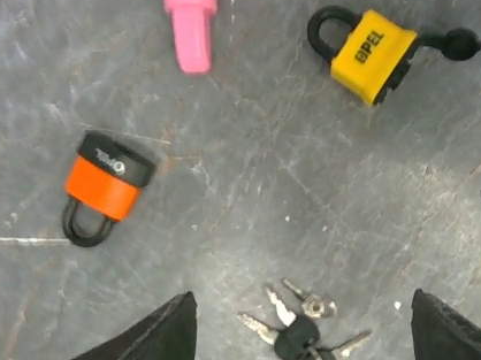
1. Scanning this photo from top to bottom, which of the small brass padlock at 369,62 or the key at 319,308 do you reach last?
The key.
2. Which half of the photo should I crop off to remove the small brass padlock at 369,62, left or right?
Right.
3. Suppose the small brass padlock at 369,62 stays put and the orange padlock at 112,171 gets nudged away from it. Seen from the camera, does the orange padlock at 112,171 slide left or right?
Left.
4. The arm must reach the orange padlock at 112,171, starting from the key at 319,308; which direction across the image is that, left or right?
Left.
5. If the image is covered over from the top downward, is the key at 319,308 hidden before the small brass padlock at 369,62?
No.
6. Which vertical edge of the frame is the closest one to the key at 319,308, right or left?
Right.
